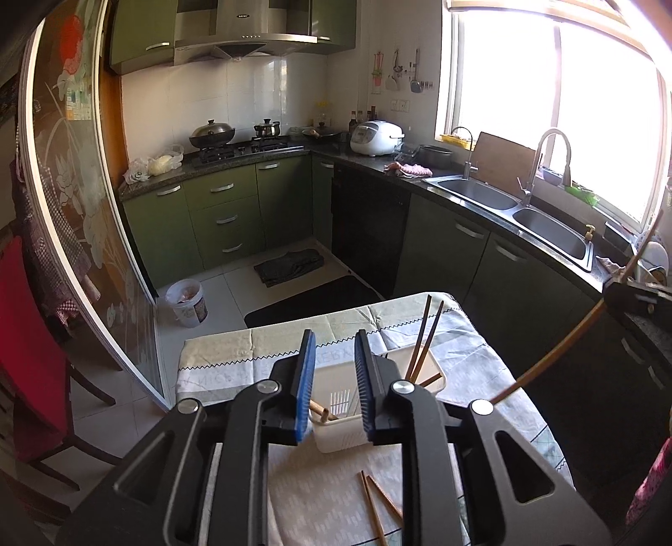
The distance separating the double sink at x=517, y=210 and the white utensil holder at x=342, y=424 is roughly 1.100 m.
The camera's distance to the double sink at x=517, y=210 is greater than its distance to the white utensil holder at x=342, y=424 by 0.661 m.
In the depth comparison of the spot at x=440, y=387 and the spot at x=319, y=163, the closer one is the spot at x=440, y=387.
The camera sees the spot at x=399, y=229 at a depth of 1.201 m.
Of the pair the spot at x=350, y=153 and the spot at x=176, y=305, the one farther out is the spot at x=350, y=153.
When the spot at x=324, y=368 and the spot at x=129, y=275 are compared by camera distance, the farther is the spot at x=129, y=275.
